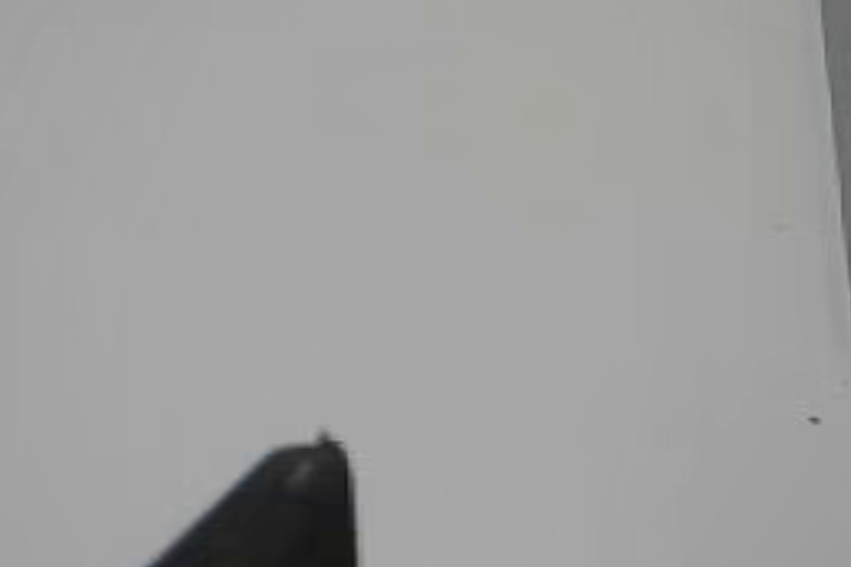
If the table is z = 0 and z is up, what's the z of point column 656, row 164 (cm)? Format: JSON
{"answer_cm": 0.0}
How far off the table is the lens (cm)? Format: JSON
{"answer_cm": 33.5}
